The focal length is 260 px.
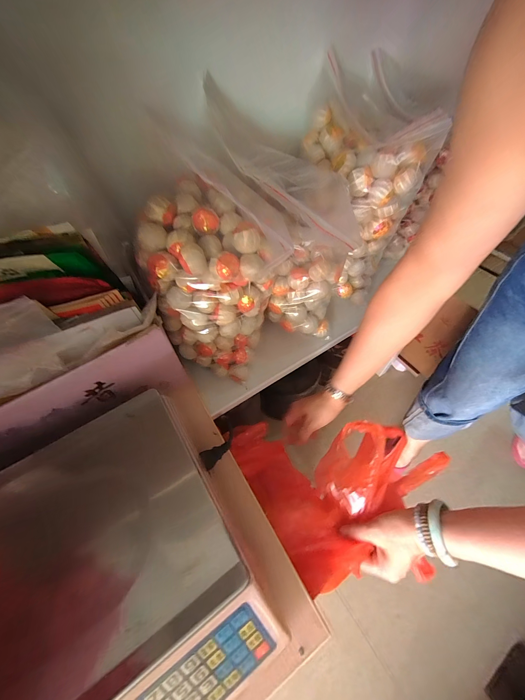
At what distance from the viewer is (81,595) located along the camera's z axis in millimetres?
455

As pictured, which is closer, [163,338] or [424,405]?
[163,338]

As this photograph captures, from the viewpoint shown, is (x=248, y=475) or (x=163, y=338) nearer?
(x=163, y=338)

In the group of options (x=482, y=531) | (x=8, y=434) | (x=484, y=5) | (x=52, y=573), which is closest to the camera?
(x=482, y=531)

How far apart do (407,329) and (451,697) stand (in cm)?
93.6

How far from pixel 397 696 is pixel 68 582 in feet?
2.713

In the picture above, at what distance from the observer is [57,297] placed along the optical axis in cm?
29.5

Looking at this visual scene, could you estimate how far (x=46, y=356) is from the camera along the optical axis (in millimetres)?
292

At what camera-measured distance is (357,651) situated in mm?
695

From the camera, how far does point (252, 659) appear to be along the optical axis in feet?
0.848

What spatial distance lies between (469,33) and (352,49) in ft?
0.963

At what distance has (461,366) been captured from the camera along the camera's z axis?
1.754 feet

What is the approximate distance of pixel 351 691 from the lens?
26.19 inches

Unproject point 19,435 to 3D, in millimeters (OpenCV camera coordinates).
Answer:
(-297, 105, 321)

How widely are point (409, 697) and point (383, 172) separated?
1.146 m

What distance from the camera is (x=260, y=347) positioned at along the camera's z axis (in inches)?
19.79

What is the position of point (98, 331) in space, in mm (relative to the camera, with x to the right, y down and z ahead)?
(-199, -23, 320)

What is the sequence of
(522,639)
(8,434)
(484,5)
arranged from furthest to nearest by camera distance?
(522,639)
(484,5)
(8,434)

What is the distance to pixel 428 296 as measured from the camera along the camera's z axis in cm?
33.9

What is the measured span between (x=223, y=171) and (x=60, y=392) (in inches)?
14.32

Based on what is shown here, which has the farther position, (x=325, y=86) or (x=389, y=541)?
(x=325, y=86)

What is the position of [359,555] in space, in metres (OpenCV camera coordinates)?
(0.130, 0.275, 0.351)

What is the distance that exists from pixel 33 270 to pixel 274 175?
0.299 metres
